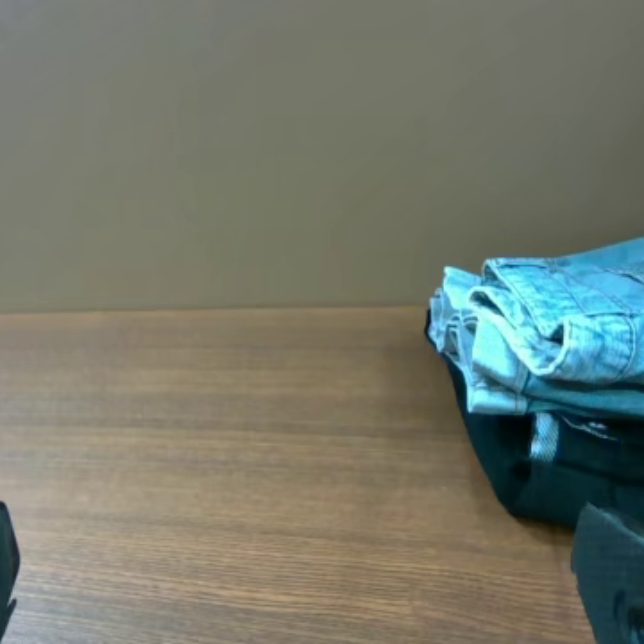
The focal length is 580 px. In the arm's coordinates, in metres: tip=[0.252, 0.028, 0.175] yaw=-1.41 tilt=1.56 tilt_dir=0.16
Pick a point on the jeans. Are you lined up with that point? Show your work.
Jeans: pixel (637, 330)
Going straight down, the gripper lands: below the image
Offset right in the image ≈ 0.178 m
Offset up in the image ≈ 0.222 m
Image right, in the arm's axes = (cos(yaw), sin(yaw)) = (cos(-1.41), sin(-1.41)) = (0.160, -0.987)
Image up, in the arm's axes = (-sin(yaw), cos(yaw)) = (0.987, 0.160)
Move = offset right * image right + offset up * image up = 0.178 * (0.160, -0.987) + 0.222 * (0.987, 0.160) = (0.248, -0.140) m
Target = tip + move = (0.252, 0.028) + (0.248, -0.140) = (0.500, -0.112) m
Length of the move = sqrt(0.248^2 + (-0.140)^2) = 0.285 m
Lined up (within 0.02 m)? 0.285 >= 0.02, so no
